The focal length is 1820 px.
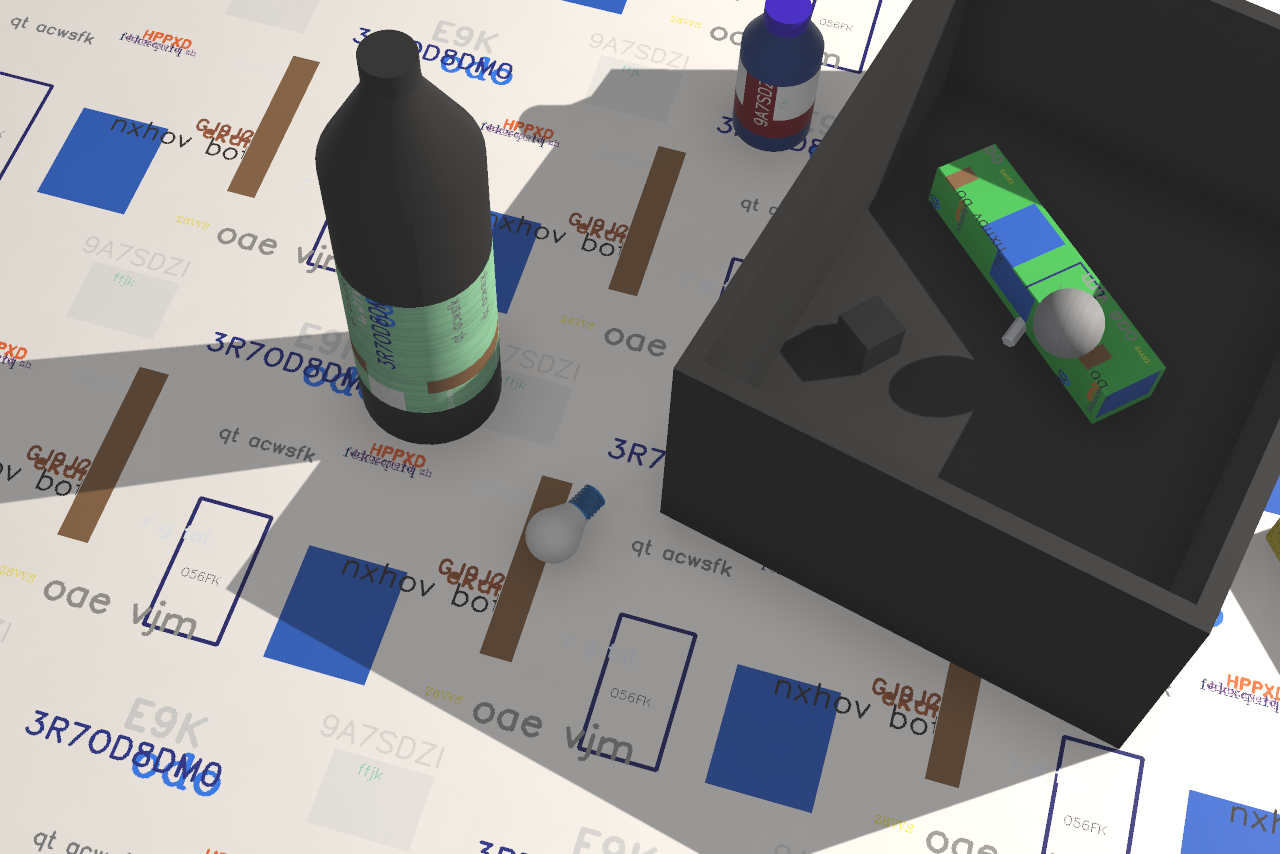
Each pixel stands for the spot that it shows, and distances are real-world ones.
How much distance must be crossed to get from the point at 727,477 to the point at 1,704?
16.96 inches

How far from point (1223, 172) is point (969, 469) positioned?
27.6 cm

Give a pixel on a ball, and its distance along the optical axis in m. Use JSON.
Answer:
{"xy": [1068, 323], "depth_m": 1.087}

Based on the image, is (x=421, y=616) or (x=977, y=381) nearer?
(x=421, y=616)

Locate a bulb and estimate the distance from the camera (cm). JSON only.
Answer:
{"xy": [562, 526], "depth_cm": 106.2}

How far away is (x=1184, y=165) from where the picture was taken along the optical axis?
3.974 feet

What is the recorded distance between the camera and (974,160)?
1192 mm

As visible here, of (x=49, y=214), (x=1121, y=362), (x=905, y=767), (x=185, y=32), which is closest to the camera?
(x=905, y=767)

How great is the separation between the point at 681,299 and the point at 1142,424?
0.990 feet

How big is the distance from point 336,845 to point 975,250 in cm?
55.0

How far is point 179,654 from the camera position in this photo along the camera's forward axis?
1049 mm

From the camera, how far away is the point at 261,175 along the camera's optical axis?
1217 mm

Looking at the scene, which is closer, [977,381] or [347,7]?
[977,381]

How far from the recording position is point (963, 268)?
1194 millimetres

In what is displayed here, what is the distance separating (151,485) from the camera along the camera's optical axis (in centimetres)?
110.2

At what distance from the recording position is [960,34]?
1222 millimetres

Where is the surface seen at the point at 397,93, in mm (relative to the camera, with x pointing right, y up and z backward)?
(-117, 160, -875)

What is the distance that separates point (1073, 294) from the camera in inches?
43.10

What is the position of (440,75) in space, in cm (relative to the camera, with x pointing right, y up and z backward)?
(-13.8, 24.4, -126.3)
